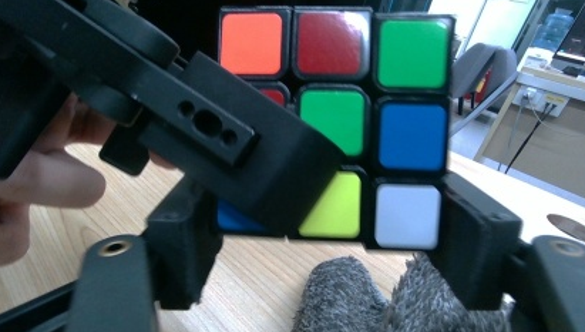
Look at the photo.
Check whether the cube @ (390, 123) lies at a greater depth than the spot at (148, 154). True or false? False
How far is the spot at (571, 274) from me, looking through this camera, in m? The spot at (571, 274) is at a depth of 0.063 m.
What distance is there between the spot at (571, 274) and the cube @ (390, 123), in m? The actual distance between the spot at (571, 274) and the cube @ (390, 123) is close to 0.049 m.
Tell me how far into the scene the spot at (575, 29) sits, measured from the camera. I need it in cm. Seen from the camera, the spot at (575, 29) lies at a depth of 142.4 cm.
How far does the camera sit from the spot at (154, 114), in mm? The range from the camera to the spot at (154, 114) is 55 mm.
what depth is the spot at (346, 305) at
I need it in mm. Seen from the camera, the spot at (346, 305) lies at a depth of 161 mm.
